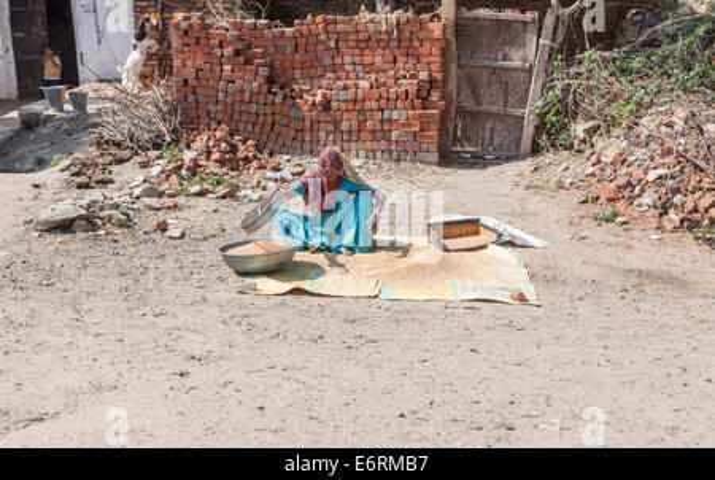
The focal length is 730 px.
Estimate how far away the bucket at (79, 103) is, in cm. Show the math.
Edges: (78, 89), (78, 113)
Physical span ≈ 33.7 cm
Span in pixels = 113 − 89 = 24 px
Depth = focal length × physical span ÷ span in pixels = 730 × 33.7 ÷ 24 = 1025.0 cm
